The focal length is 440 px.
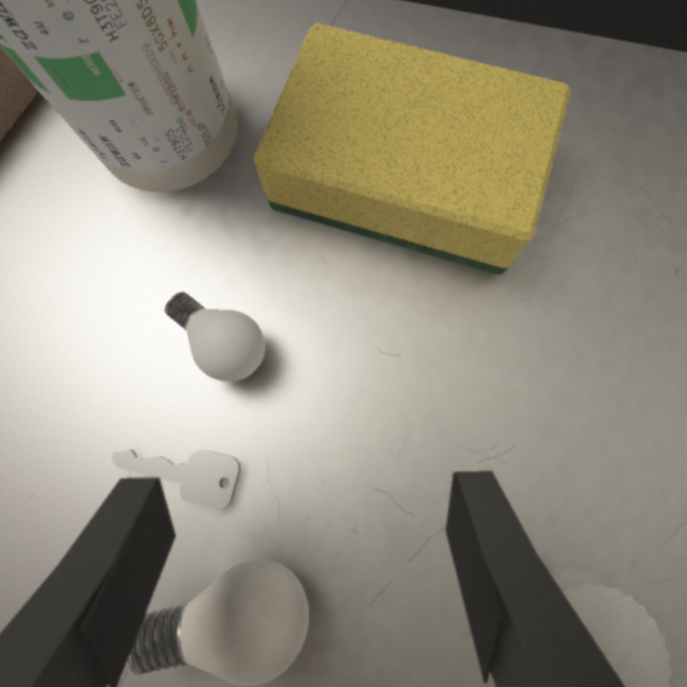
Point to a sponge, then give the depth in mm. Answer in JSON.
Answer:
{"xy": [413, 146], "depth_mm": 163}

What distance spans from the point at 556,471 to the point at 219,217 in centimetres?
17.3

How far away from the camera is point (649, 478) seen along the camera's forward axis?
0.16 m

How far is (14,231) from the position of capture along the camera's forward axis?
0.650ft

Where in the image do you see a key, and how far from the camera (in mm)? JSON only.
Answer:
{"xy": [190, 474], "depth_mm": 166}

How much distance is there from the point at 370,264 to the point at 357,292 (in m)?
0.01

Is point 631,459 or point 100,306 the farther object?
point 100,306

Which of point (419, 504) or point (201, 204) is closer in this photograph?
point (419, 504)

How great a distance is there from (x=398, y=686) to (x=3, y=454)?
0.559 ft

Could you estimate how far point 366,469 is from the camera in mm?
168

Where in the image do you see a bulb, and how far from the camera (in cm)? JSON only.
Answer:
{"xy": [217, 338], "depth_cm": 15.4}

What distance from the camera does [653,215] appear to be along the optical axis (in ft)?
0.62

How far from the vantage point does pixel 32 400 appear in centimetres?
17.9

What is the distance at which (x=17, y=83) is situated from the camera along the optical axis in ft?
0.67

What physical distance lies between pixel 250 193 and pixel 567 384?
15.6cm

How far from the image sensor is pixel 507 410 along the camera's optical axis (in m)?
0.17

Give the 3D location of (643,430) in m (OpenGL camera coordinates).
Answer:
(0.115, -0.033, -0.168)

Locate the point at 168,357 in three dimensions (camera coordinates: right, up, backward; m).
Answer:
(-0.071, -0.006, -0.182)

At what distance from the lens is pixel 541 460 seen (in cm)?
16.6
